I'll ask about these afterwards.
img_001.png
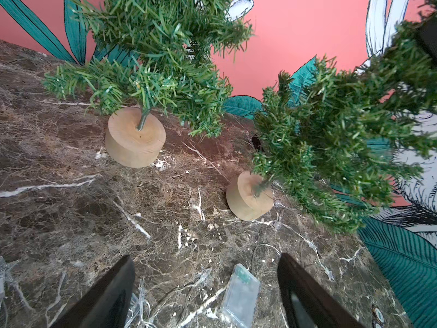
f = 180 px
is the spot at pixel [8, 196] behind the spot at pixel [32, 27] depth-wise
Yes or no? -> No.
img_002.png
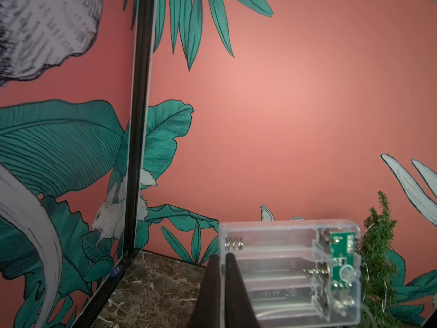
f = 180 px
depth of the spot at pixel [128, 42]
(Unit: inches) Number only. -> 18.6
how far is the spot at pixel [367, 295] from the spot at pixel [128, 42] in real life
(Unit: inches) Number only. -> 32.3
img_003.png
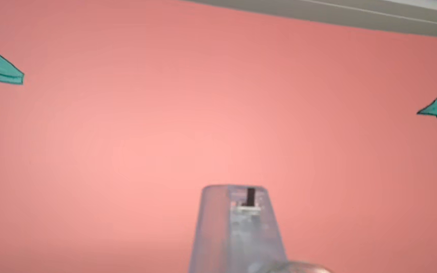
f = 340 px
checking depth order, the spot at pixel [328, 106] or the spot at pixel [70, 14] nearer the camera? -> spot at pixel [70, 14]
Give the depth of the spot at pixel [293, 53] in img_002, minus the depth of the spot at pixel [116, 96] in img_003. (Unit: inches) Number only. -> 3.1
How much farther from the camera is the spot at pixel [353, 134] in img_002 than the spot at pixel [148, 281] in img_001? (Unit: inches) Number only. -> 11.6
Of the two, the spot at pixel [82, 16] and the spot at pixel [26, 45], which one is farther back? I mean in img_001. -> spot at pixel [26, 45]
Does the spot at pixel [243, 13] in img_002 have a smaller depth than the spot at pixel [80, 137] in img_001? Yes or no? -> No.
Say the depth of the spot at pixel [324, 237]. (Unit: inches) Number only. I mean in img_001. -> 22.5
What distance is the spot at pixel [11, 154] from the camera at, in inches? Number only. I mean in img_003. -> 15.7
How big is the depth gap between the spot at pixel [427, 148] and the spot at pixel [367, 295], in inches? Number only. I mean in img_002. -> 5.0
